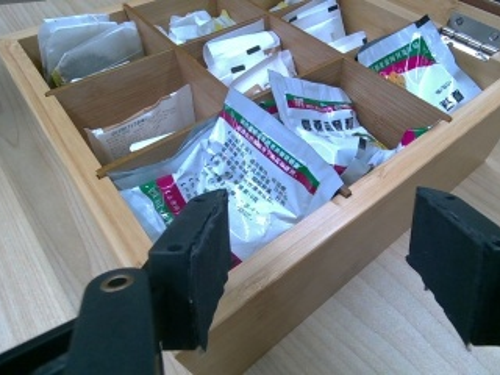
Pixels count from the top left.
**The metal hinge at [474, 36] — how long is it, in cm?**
3.5

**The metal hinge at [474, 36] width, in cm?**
1.9

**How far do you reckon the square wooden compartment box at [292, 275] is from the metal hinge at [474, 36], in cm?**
19.1

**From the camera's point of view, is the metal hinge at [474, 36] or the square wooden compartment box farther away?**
metal hinge

